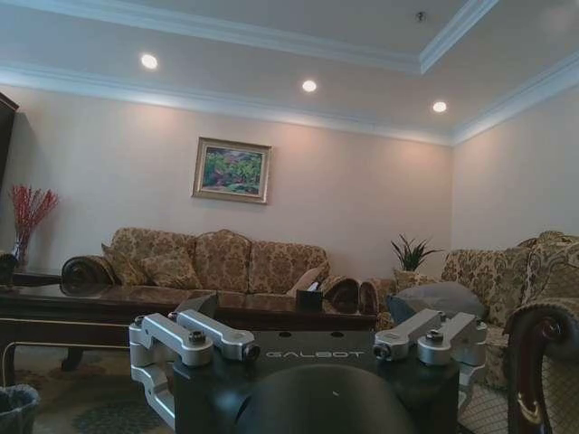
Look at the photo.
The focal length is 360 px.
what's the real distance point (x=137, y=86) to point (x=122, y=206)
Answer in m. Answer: 1.24 m.
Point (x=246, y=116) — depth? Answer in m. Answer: 3.74 m.
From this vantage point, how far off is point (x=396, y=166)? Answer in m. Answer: 3.96 m.
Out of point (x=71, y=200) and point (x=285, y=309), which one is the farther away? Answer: Point (x=71, y=200).
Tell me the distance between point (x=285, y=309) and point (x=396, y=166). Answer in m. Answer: 2.84 m.
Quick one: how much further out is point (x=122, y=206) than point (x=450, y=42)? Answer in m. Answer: 0.77 m.
